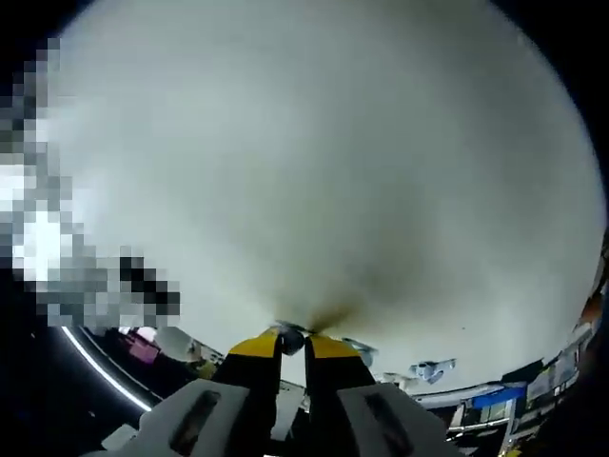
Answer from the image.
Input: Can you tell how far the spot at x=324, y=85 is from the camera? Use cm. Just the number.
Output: 2.9
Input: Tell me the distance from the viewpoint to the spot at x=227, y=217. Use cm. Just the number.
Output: 6.5
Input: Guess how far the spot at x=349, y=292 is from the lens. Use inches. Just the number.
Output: 2.9
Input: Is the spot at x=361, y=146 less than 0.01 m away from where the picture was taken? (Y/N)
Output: N
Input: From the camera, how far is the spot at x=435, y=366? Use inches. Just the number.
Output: 4.4
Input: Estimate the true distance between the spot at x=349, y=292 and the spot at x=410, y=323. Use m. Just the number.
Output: 0.038
